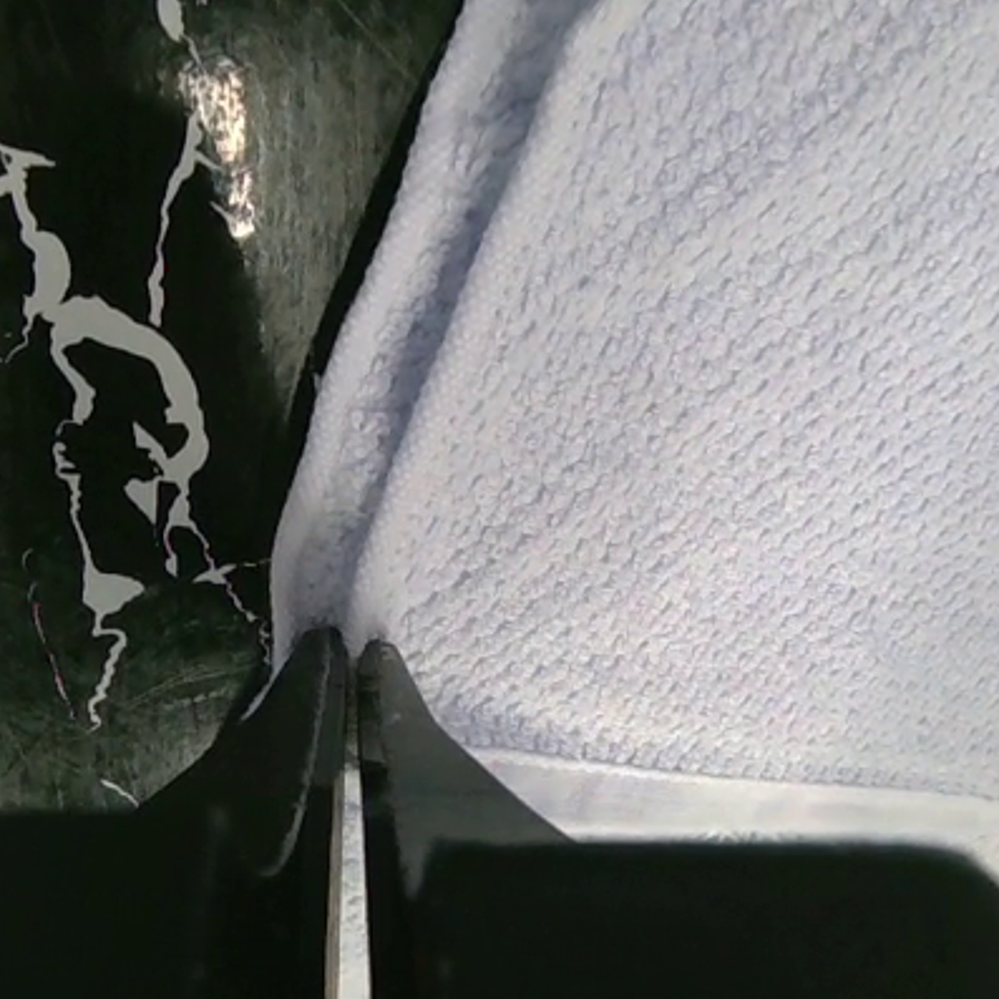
For the fingers to line up with the towel at (736, 469), the hand should shift sixty millimetres to the right.
